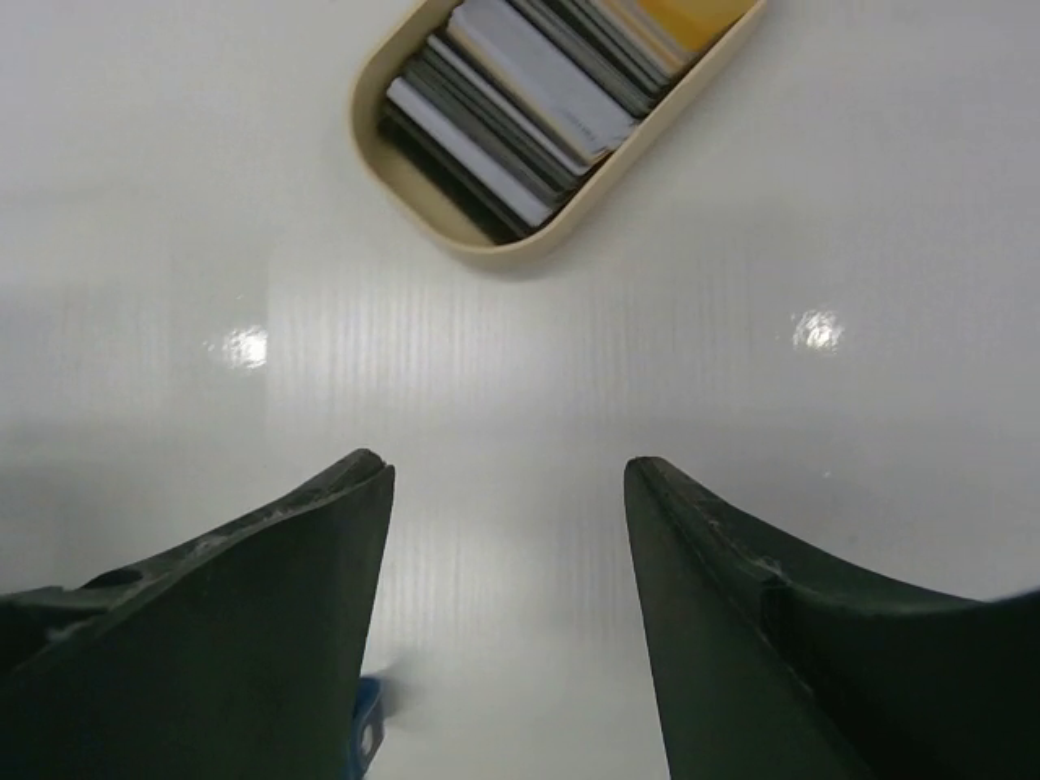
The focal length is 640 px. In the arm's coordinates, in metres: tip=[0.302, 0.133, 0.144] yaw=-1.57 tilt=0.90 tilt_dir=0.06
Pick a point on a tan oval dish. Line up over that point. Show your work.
Tan oval dish: pixel (410, 187)
Going straight down, the gripper lands at: (535, 431)
Offset right in the picture ≈ -0.053 m
Offset up in the picture ≈ 0.105 m
Picture right, in the arm's axes = (cos(yaw), sin(yaw)) = (cos(-1.57), sin(-1.57)) = (0.001, -1.000)
Picture up, in the arm's axes = (-sin(yaw), cos(yaw)) = (1.000, 0.001)
Move = offset right × picture right + offset up × picture up = -0.053 × (0.001, -1.000) + 0.105 × (1.000, 0.001) = (0.105, 0.053) m
Target = tip + move = (0.302, 0.133) + (0.105, 0.053) = (0.407, 0.186) m
Distance to move = √(0.105² + 0.053²) = 0.118 m
Lined up to begin with (within 0.02 m)? 0.118 ≥ 0.02, so no
